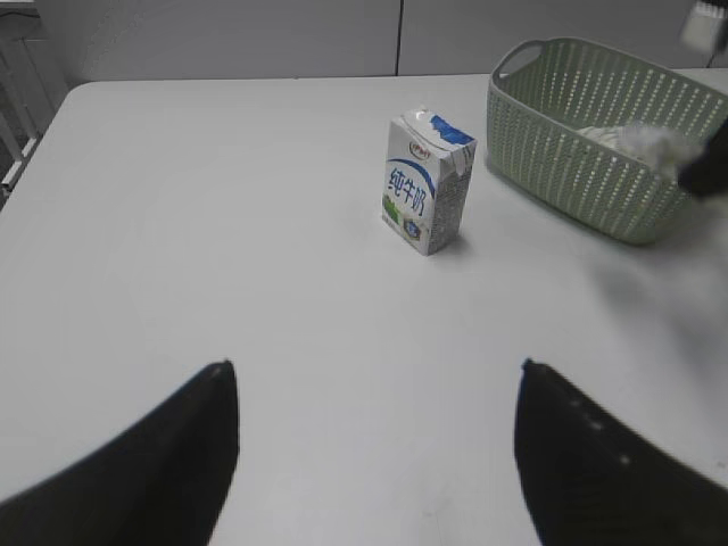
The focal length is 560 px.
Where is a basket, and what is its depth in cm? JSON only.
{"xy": [569, 148], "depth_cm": 47.8}
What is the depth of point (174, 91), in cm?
66.8
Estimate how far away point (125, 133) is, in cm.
60.5
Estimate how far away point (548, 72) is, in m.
0.578
